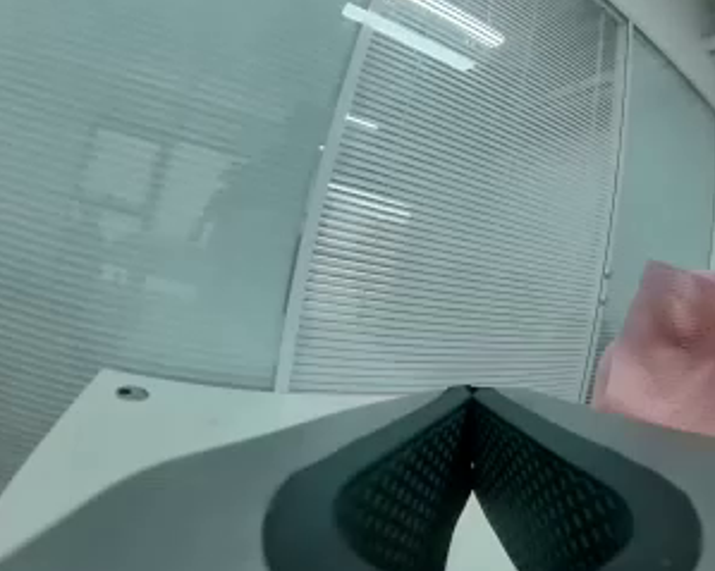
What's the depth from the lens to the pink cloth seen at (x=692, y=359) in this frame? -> Maybe 140 mm.
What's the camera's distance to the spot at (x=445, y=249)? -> The depth is 979 mm.
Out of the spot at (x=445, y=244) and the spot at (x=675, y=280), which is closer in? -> The spot at (x=675, y=280) is nearer the lens.
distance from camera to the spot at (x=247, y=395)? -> 838 mm, roughly.
